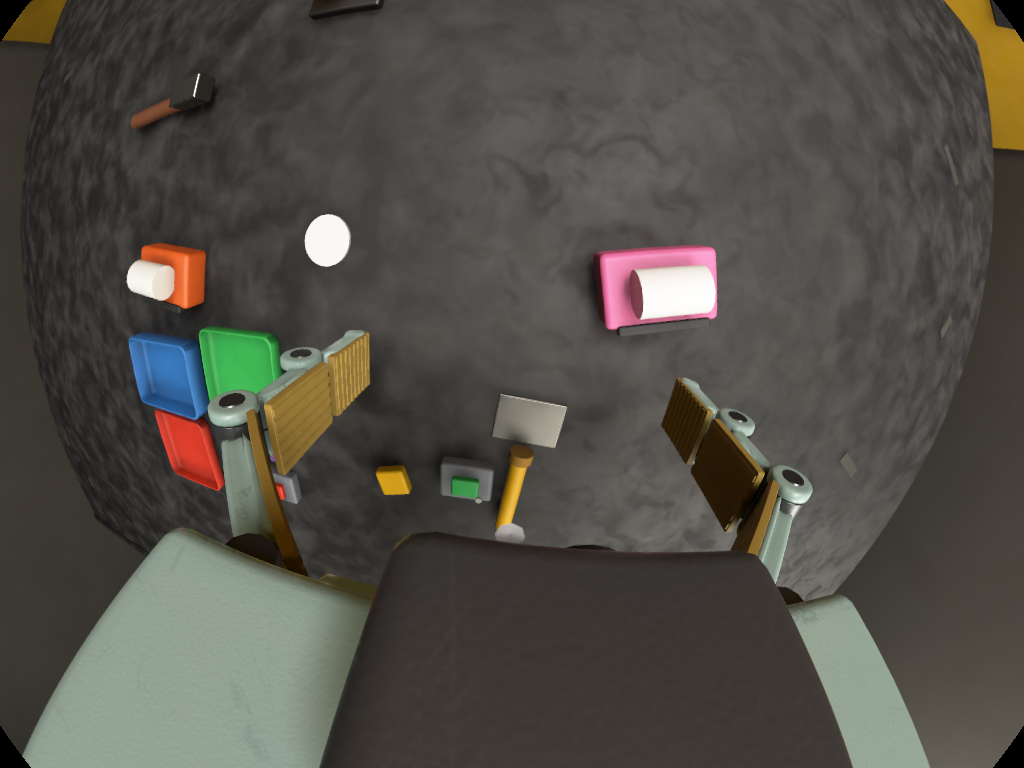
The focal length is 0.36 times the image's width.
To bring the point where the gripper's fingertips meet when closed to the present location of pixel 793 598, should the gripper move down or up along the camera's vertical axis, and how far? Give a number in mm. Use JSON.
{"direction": "down", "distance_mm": 41}

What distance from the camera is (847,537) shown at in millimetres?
405

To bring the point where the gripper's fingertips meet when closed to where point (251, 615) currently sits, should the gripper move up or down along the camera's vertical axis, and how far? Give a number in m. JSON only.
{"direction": "down", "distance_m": 0.030}

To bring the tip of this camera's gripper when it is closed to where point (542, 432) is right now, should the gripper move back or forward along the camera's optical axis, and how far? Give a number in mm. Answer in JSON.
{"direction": "forward", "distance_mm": 122}

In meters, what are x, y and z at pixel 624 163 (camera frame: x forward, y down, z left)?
(0.238, -0.167, -0.085)

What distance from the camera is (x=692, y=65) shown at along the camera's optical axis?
0.197 m

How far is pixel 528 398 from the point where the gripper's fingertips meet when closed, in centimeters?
11.2

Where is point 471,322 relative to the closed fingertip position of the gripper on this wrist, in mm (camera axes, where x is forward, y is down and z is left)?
(88, -47, 38)

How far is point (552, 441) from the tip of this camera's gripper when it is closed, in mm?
141

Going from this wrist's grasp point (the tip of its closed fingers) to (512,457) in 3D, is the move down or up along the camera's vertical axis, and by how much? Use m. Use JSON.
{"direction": "down", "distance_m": 0.067}

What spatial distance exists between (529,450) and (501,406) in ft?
0.164

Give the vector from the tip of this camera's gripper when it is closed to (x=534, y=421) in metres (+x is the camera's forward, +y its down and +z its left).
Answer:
(0.118, 0.035, -0.014)

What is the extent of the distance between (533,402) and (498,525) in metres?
0.141

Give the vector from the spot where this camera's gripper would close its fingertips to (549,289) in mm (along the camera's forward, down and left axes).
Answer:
(76, -71, -24)

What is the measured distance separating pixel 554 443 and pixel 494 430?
56mm

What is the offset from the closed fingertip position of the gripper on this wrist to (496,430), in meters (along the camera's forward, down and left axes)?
(0.123, 0.044, 0.019)

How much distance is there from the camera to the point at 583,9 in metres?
0.183

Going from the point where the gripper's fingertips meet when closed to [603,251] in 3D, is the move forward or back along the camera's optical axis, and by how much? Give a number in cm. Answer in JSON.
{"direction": "forward", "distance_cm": 5.6}

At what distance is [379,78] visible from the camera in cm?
21.2

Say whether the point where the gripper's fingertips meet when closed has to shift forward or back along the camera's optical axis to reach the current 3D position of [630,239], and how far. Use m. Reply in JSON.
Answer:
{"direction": "forward", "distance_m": 0.057}
